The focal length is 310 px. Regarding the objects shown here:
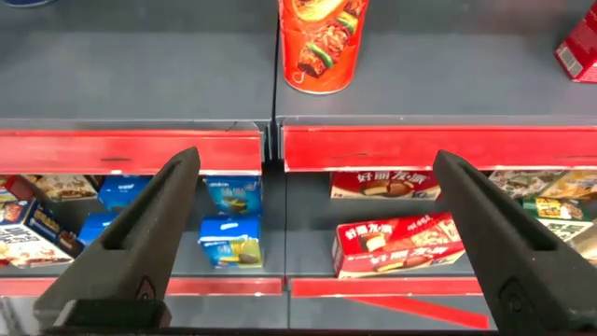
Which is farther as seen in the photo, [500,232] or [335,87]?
[335,87]

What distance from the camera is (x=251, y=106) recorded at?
0.26 meters

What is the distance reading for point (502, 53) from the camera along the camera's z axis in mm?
294

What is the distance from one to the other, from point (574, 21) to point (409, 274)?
1.354 feet

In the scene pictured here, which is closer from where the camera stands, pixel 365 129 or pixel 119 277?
pixel 119 277

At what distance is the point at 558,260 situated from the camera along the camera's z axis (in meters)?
0.07

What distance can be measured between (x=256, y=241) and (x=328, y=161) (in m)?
0.25

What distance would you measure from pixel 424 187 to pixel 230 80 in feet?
1.45

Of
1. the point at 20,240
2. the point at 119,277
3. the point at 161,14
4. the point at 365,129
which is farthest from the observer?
the point at 20,240

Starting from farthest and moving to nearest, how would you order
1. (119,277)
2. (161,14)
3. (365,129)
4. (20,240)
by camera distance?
(20,240) > (161,14) > (365,129) > (119,277)

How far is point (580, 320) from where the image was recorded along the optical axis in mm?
62

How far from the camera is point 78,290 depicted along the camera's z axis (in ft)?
0.21

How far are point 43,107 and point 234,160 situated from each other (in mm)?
172

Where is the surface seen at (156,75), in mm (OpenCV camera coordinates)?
(-131, -86, 282)

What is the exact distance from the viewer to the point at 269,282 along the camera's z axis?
52.0 centimetres

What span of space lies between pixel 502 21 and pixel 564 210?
0.33 m

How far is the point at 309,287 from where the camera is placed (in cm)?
52.7

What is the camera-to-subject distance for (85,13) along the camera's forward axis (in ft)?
1.15

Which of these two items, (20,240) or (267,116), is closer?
(267,116)

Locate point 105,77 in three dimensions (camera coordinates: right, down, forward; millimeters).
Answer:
(-178, -85, 282)

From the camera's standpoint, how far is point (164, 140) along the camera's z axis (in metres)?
0.25

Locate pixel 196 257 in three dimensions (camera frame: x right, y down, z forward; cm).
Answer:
(-17.3, 15.4, 52.4)

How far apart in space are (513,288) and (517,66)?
0.28 meters
